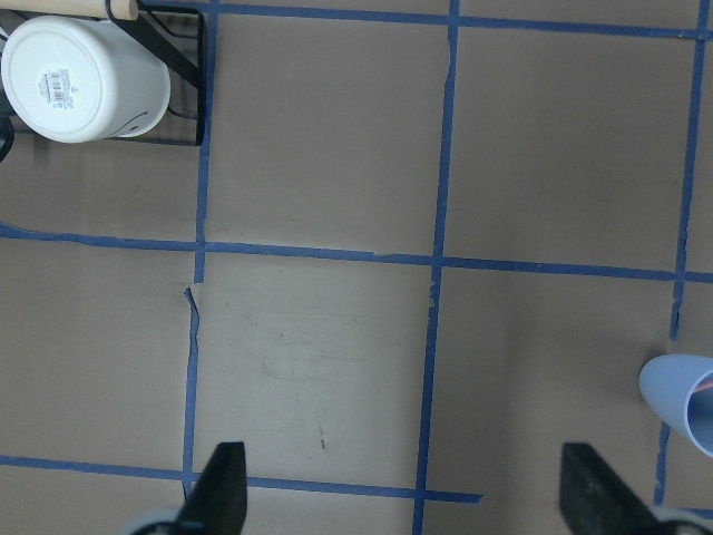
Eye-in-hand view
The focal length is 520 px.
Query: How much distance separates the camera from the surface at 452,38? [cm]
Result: 51.4 centimetres
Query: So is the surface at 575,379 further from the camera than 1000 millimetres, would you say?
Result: No
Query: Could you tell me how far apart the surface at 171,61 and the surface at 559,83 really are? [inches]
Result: 14.5 inches
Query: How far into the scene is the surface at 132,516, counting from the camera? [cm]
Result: 54.0 centimetres
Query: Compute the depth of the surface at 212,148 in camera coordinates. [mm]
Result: 525 millimetres
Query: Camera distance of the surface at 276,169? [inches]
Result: 20.6 inches
